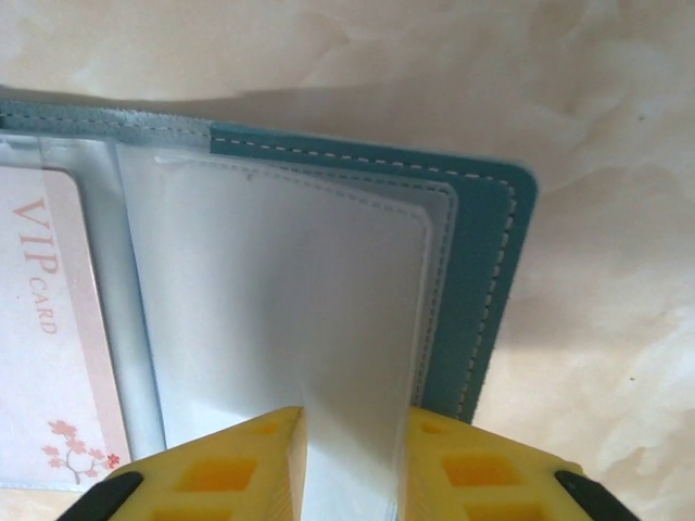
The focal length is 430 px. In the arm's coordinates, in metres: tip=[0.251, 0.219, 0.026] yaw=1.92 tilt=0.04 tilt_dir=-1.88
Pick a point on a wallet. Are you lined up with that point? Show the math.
Wallet: at (329, 276)
Where the gripper would land: (350, 415)
Gap right in the picture ≈ -0.004 m
Gap up in the picture ≈ 0.032 m
Picture right, in the arm's axes = (cos(yaw), sin(yaw)) = (cos(1.92), sin(1.92)) = (-0.342, 0.940)
Picture up, in the arm's axes = (-sin(yaw), cos(yaw)) = (-0.940, -0.342)
Move = gap right × picture right + gap up × picture up = -0.004 × (-0.342, 0.940) + 0.032 × (-0.940, -0.342) = (-0.029, -0.015) m
Goal = tip + move = (0.251, 0.219) + (-0.029, -0.015) = (0.222, 0.204) m
Distance to move = √((-0.029)² + (-0.015)²) = 0.033 m
Lined up (within 0.02 m)? 0.033 ≥ 0.02, so no
